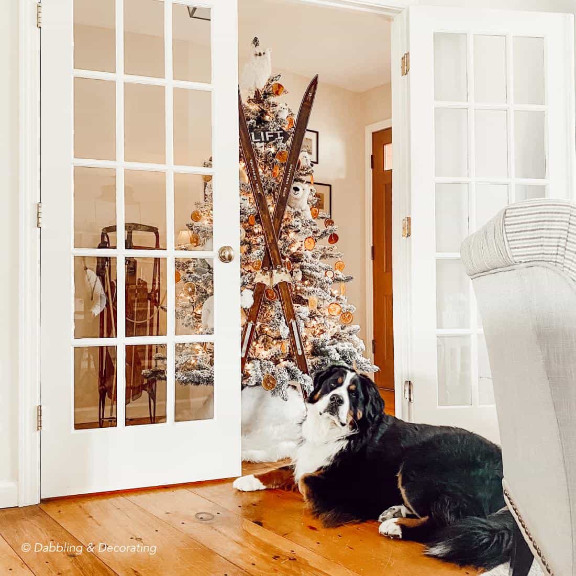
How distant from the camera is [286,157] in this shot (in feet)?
11.9

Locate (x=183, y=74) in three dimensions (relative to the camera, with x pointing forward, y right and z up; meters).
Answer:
(2.62, -0.45, 0.91)

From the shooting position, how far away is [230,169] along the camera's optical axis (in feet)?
8.76

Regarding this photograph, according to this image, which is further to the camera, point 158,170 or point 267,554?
point 158,170

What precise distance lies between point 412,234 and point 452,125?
1.93 feet

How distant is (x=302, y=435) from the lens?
2.51 meters

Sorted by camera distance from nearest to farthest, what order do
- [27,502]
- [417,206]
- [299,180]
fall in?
[27,502]
[417,206]
[299,180]

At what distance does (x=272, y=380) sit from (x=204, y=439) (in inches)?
29.8

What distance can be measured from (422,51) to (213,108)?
1.05 metres

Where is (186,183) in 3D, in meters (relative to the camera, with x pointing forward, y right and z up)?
(2.63, -0.43, 0.45)

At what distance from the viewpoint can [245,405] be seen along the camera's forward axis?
11.0 feet

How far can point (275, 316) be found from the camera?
11.5 feet

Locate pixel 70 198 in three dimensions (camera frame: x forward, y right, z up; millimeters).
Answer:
(2434, -860, 354)

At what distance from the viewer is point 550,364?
0.91m

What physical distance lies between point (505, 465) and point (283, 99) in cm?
439

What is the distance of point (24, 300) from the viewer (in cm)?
233

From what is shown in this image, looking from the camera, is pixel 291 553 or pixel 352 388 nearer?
pixel 291 553

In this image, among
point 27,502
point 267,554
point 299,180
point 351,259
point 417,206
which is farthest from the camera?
point 351,259

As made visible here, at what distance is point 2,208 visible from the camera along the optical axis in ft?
7.66

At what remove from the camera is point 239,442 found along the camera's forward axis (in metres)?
2.67

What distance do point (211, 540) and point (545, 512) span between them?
1.21 metres

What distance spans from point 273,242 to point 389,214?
2.41 m

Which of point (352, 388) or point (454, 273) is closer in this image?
point (352, 388)
